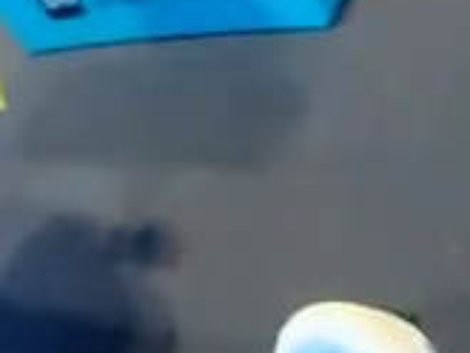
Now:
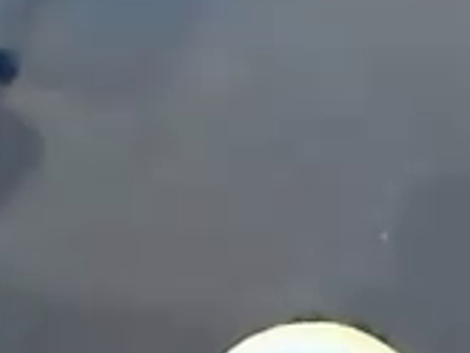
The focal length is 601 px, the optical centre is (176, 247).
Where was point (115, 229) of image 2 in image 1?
[247, 279]
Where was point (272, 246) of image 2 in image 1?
[369, 278]
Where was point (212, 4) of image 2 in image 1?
[311, 83]
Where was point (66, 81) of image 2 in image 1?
[202, 165]
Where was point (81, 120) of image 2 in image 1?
[216, 196]
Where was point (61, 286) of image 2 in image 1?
[208, 327]
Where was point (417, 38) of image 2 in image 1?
out of view
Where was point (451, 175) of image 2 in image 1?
out of view
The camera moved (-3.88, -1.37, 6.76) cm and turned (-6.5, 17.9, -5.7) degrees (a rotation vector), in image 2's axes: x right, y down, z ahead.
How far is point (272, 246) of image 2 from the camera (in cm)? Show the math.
Same point in image 1: (369, 278)
Lens distortion: too large to triangulate
Depth by eye: about 26.0 cm
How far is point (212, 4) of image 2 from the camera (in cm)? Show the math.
Same point in image 1: (311, 83)
Lens distortion: too large to triangulate
Depth by eye: about 33.5 cm
